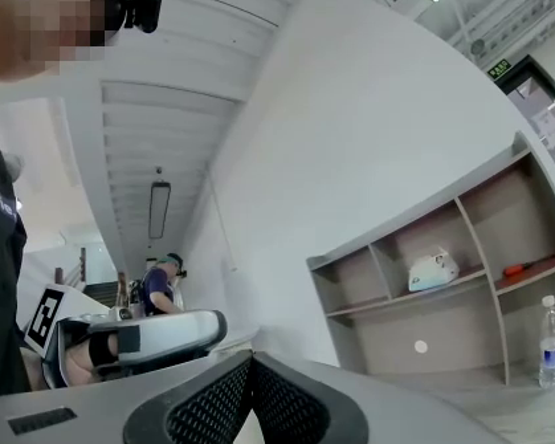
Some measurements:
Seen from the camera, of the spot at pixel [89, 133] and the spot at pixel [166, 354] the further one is the spot at pixel [89, 133].
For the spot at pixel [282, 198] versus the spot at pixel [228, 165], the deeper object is the spot at pixel [228, 165].
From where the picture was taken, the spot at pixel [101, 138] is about 1.32 meters away.
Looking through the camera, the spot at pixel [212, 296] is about 2.20 meters away.
